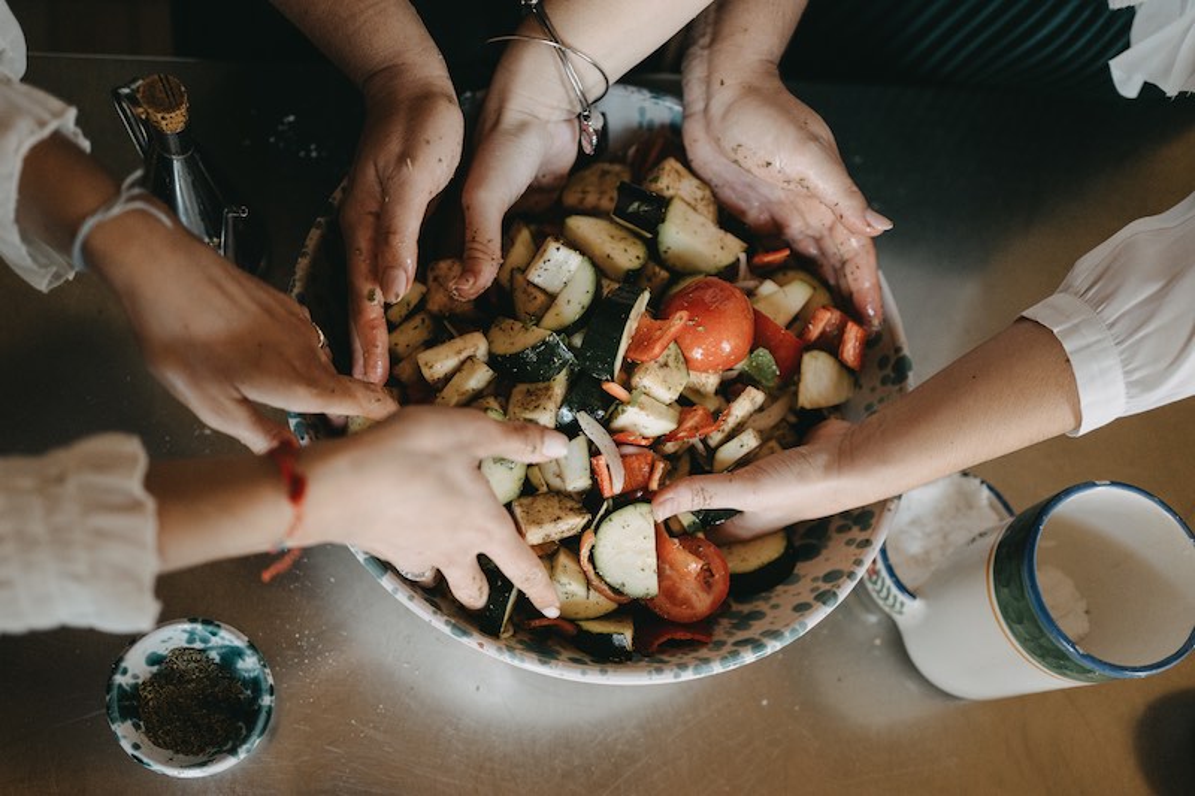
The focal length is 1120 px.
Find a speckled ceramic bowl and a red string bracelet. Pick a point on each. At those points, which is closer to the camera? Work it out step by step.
Speckled ceramic bowl: at (744, 619), depth ≈ 73.3 cm
Red string bracelet: at (296, 502), depth ≈ 55.2 cm
Depths: 55.2 < 73.3
Closer to the camera: red string bracelet
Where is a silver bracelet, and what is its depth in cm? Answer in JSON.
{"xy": [114, 211], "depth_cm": 60.4}
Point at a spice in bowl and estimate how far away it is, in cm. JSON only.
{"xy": [190, 698], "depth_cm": 70.4}
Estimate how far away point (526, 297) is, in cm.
78.8
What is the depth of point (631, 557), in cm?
71.9
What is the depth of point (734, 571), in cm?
76.3
